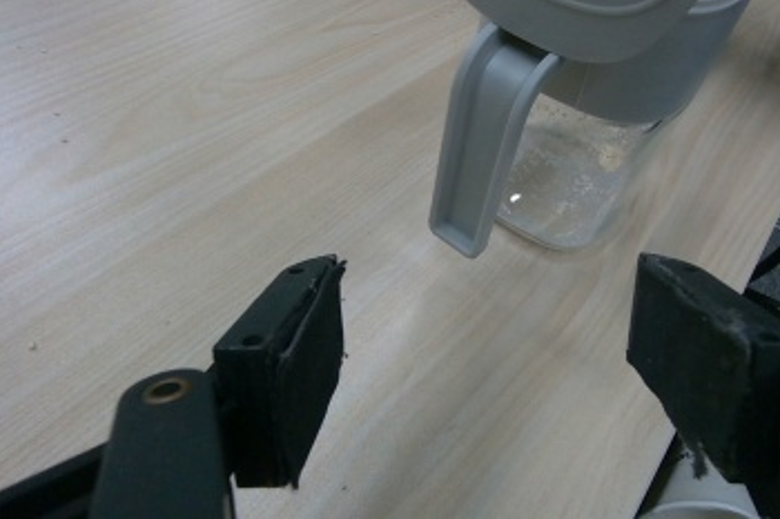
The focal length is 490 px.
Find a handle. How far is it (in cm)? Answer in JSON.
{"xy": [504, 72], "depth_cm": 12.8}
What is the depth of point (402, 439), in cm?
15.1
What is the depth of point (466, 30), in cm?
30.1
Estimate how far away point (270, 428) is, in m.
0.068
